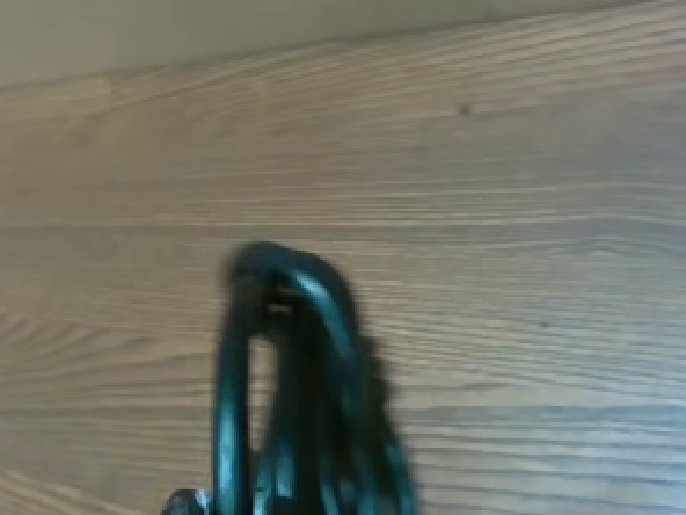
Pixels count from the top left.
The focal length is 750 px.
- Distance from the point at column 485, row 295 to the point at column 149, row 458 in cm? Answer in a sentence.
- From the point at column 149, row 458 to the point at column 485, row 295 it is 24.6 cm.
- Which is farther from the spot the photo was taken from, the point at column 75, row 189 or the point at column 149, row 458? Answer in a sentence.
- Out of the point at column 75, row 189 and the point at column 149, row 458, the one further from the camera is the point at column 75, row 189.
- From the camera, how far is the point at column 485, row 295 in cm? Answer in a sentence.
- In camera coordinates, the point at column 485, row 295 has a depth of 45.1 cm.
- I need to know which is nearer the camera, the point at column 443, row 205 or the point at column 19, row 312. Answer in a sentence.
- Comparing how far the point at column 443, row 205 and the point at column 19, row 312 are from the camera, the nearer is the point at column 443, row 205.
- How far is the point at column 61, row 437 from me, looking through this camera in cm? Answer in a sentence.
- From the lens, the point at column 61, row 437 is about 53.9 cm away.
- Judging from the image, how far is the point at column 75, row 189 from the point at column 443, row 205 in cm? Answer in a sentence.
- Taking depth into account, the point at column 75, row 189 and the point at column 443, row 205 are 34.9 cm apart.
